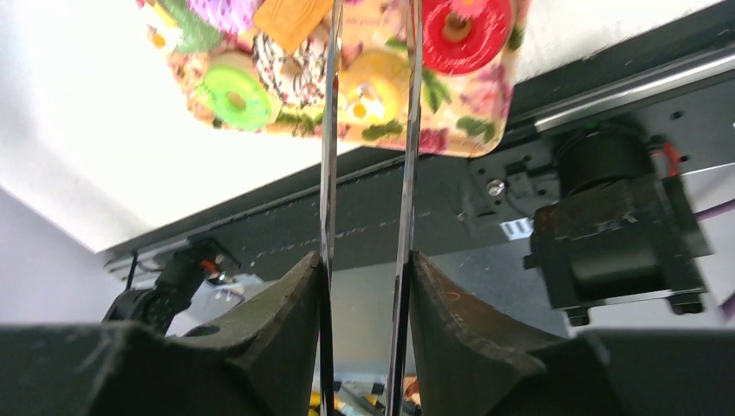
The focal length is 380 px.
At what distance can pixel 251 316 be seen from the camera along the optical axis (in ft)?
0.266

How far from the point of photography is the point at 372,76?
0.892 feet

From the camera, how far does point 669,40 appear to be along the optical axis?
237 millimetres

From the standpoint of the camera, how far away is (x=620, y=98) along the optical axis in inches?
10.53

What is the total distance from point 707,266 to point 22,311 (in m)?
1.009

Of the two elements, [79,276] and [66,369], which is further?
[79,276]

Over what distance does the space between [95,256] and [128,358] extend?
37.02 inches

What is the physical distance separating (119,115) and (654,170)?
52.0 cm

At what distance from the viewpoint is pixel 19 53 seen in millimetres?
403

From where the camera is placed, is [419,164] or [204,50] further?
[419,164]

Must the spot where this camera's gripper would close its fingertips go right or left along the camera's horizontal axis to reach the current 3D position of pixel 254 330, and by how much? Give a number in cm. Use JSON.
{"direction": "left", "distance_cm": 2.0}

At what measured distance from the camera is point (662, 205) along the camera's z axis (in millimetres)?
205

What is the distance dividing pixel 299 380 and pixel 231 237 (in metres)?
0.501

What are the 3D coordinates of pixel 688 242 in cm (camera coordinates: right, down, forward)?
(17.3, 1.7, 20.1)

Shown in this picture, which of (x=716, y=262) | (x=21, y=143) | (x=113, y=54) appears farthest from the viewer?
(x=21, y=143)

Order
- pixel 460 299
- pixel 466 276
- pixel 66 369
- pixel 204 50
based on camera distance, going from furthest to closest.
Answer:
pixel 466 276
pixel 204 50
pixel 460 299
pixel 66 369

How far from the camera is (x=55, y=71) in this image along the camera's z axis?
408mm

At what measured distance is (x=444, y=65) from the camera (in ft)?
0.815

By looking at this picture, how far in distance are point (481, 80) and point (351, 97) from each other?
9.8 cm

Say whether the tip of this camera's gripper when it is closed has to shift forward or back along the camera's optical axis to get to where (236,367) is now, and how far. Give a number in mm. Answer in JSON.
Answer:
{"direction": "back", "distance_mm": 101}

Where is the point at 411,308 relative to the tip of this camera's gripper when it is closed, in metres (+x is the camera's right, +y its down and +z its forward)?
(0.016, 0.015, -0.023)

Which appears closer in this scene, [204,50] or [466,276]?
[204,50]

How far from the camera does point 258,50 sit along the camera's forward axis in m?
0.278

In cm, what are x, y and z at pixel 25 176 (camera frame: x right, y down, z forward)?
(-55.8, -5.7, 60.4)

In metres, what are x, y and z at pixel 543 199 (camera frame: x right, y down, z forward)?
(0.158, -0.011, 0.338)

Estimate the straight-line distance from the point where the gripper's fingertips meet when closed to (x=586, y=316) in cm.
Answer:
15.7

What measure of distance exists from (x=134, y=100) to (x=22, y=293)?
54.3cm
